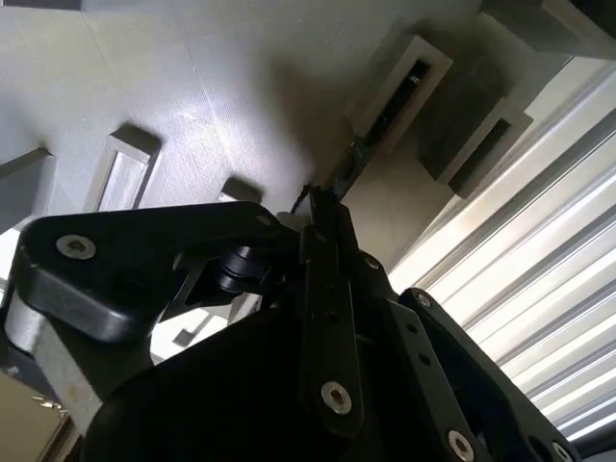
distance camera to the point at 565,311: 0.205 meters
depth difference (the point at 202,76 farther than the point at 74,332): 0.075 meters
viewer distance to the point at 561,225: 0.179 meters
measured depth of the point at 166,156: 0.156 meters
